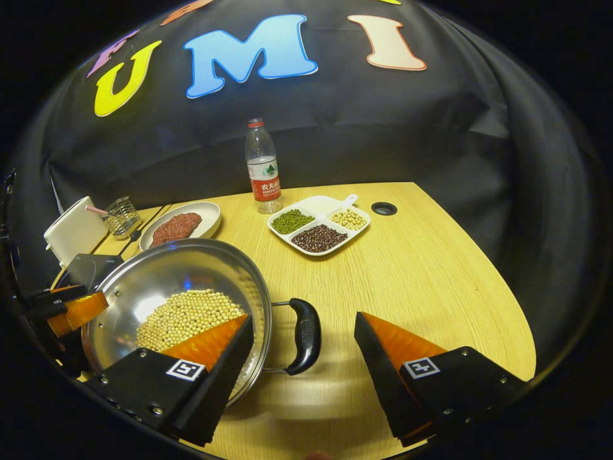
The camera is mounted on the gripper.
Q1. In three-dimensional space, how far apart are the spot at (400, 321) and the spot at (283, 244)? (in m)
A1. A straight line from the spot at (400, 321) to the spot at (283, 244) would be 0.231 m long.

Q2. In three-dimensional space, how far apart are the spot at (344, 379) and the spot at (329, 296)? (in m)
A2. A straight line from the spot at (344, 379) to the spot at (329, 296) would be 0.121 m long.

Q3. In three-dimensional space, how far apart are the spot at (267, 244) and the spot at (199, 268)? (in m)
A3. A straight line from the spot at (267, 244) to the spot at (199, 268) would be 0.135 m long.

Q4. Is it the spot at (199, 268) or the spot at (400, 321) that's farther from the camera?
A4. In this photo, of the spot at (199, 268) and the spot at (400, 321), the more distant one is the spot at (199, 268).

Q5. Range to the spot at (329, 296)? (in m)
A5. From the viewpoint of this photo, the spot at (329, 296) is 0.245 m away.

